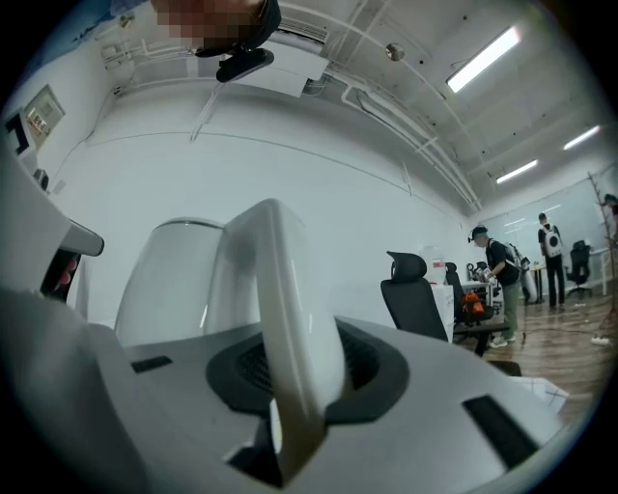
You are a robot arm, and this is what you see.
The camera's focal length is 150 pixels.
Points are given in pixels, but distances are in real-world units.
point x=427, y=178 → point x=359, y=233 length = 2.17 m
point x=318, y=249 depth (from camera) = 1.01 m
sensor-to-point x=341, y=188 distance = 1.21 m
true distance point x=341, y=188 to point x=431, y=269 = 1.23 m
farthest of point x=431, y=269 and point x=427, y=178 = point x=427, y=178
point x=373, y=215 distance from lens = 1.28 m
